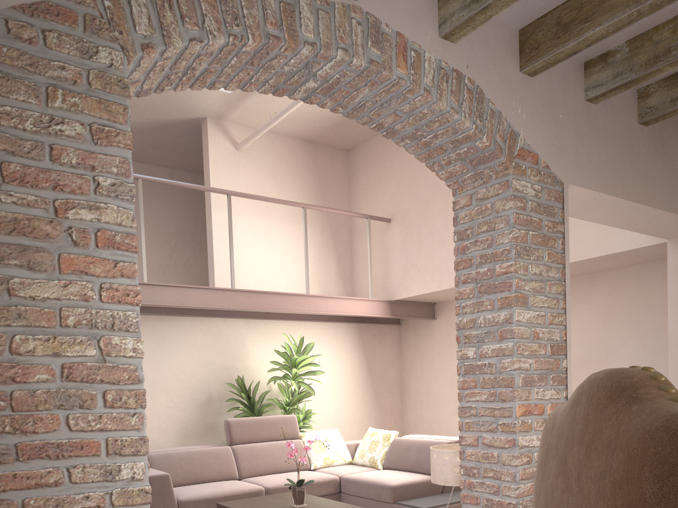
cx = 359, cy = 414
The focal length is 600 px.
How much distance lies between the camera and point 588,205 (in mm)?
3538

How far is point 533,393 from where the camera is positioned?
3.00m

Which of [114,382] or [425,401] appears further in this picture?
[425,401]

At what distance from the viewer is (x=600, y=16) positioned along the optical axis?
2545 millimetres

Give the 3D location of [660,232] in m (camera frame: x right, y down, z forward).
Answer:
(2.14, -1.29, 4.27)

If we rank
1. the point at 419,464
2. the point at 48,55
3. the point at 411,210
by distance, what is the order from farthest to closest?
the point at 411,210 → the point at 419,464 → the point at 48,55

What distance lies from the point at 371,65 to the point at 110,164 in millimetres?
1160

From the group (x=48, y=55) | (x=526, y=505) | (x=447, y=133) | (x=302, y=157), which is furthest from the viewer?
(x=302, y=157)

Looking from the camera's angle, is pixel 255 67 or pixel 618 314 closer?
pixel 255 67

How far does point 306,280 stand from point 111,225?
15.7 ft

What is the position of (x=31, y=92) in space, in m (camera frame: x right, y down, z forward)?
(-0.91, -0.89, 1.67)

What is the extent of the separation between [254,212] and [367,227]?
1.32m

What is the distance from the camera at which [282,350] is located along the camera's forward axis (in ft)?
23.4

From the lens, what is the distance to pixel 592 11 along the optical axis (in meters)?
2.57

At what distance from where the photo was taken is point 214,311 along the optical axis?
21.7ft

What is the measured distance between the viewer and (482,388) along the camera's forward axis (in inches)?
122

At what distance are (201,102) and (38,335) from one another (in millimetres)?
5587

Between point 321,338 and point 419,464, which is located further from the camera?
point 321,338

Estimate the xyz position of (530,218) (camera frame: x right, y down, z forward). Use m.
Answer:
(0.84, -0.97, 2.96)

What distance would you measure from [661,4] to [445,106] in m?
0.91

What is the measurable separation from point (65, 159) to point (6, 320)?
497 millimetres

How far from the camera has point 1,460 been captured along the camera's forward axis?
1.64 meters

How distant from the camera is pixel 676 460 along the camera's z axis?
60 cm
